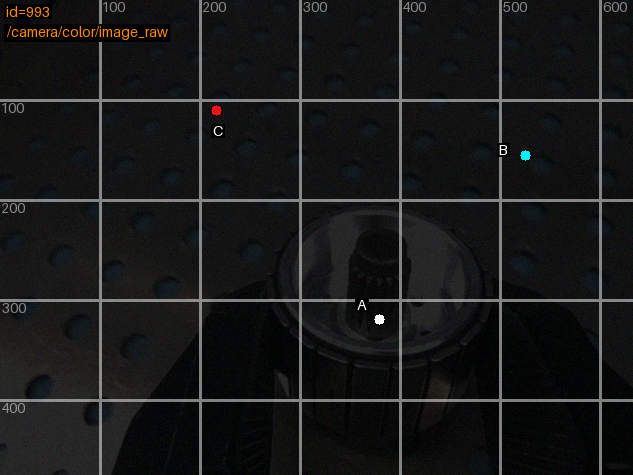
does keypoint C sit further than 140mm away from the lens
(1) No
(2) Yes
(2) Yes
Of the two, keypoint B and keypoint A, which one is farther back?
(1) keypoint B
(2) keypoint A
(1) keypoint B
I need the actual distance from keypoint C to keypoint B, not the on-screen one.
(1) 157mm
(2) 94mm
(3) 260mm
(2) 94mm
